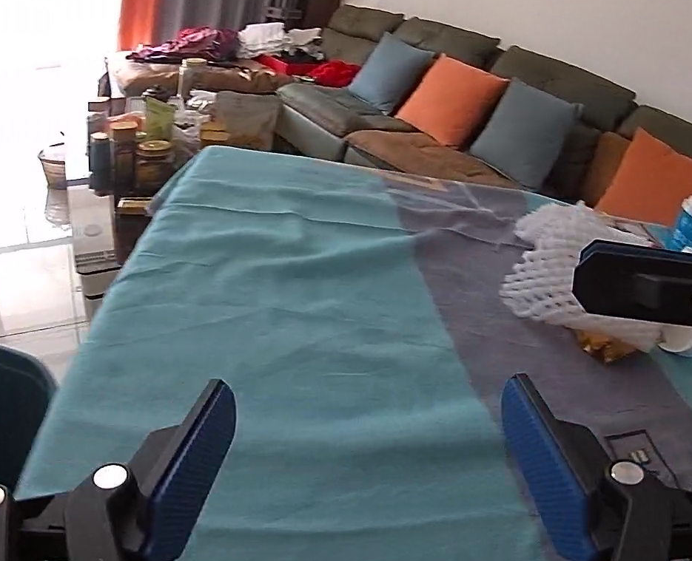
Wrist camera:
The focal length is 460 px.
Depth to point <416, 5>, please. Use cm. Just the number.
243.9
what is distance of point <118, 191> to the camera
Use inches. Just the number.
38.6
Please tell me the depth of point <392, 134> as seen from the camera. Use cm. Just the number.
170.2
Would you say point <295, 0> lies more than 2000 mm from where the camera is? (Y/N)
Y
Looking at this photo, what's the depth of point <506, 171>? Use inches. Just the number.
61.9
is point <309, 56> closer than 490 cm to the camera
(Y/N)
Y
